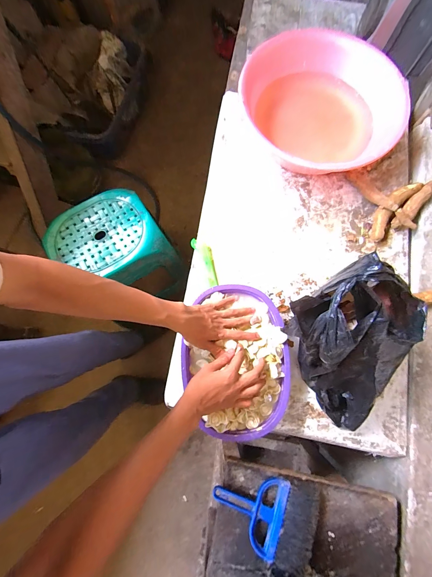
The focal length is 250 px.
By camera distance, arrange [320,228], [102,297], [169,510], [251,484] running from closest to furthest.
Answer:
1. [102,297]
2. [251,484]
3. [320,228]
4. [169,510]

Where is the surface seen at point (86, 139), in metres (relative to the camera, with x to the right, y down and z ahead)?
(-0.629, -0.720, 1.229)

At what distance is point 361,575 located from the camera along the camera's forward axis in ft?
1.602

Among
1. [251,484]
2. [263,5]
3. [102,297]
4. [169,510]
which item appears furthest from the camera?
[169,510]

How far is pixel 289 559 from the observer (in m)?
0.468

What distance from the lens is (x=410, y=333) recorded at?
368 mm

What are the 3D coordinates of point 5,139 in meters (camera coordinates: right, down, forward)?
(-0.705, -0.498, 0.848)

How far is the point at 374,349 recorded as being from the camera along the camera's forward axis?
14.64 inches

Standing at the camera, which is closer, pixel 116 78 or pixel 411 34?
pixel 411 34

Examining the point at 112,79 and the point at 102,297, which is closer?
the point at 102,297

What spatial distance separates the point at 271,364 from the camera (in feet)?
1.696

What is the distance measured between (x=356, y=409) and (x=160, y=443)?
14.57 inches

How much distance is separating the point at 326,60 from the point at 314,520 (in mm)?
1114

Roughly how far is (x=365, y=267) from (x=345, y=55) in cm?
73.7

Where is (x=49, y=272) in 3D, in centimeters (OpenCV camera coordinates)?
(-20.2, -1.9, 30.8)

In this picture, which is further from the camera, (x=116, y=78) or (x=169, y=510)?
(x=116, y=78)

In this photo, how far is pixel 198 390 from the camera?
43.8 cm

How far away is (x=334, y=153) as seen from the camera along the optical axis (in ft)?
2.369

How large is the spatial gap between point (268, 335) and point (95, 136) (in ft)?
4.247

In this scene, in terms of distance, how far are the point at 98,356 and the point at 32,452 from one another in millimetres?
282

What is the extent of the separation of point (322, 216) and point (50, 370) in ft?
2.574

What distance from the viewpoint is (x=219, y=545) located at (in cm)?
50.6

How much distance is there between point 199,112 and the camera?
1.529 m
